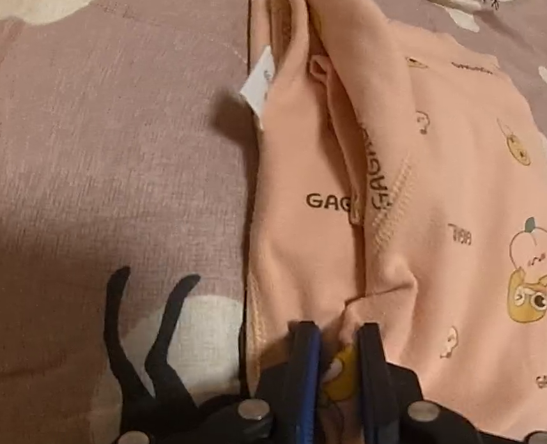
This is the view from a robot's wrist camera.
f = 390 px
Q1. How far into the scene is point 176,225, counting from the camera?
A1. In this image, the depth of point 176,225 is roughly 11 cm.

Q2. distance camera the folded peach garment at pixel 424,216
A2. The folded peach garment at pixel 424,216 appears at a camera distance of 12 cm.

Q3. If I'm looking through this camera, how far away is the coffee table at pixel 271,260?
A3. I'd need a view that shows the coffee table, and this one doesn't.

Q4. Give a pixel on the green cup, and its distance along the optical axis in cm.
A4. The camera can't see the green cup from here.

